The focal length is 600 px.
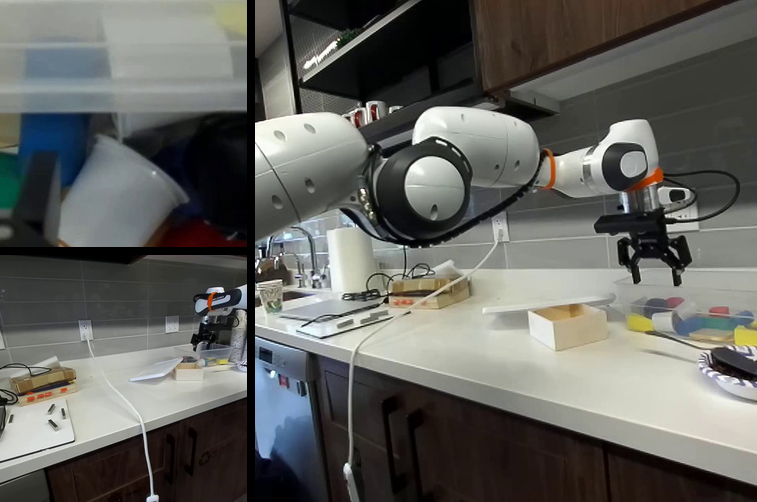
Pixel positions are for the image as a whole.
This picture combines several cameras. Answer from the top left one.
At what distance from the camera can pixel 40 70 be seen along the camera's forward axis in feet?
0.515

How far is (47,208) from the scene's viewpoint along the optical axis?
0.131m

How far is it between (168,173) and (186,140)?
0.017 metres

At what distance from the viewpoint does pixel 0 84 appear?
0.139 meters

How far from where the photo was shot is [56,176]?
14.6 cm

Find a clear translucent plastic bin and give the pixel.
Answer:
[68, 97]

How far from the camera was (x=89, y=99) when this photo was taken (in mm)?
139

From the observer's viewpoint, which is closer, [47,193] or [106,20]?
[47,193]

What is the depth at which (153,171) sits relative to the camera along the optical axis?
0.841 feet

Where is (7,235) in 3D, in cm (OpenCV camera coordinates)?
(-2.2, 2.1, 11.4)

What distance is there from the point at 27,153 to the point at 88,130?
30mm

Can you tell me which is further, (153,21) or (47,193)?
(153,21)

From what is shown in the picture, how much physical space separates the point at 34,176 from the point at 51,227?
13 millimetres

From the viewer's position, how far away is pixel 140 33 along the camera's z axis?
22.3 cm

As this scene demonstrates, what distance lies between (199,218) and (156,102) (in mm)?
154

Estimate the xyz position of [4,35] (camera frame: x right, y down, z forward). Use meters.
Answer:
(-0.044, -0.032, 0.220)

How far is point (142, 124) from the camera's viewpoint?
0.265 m
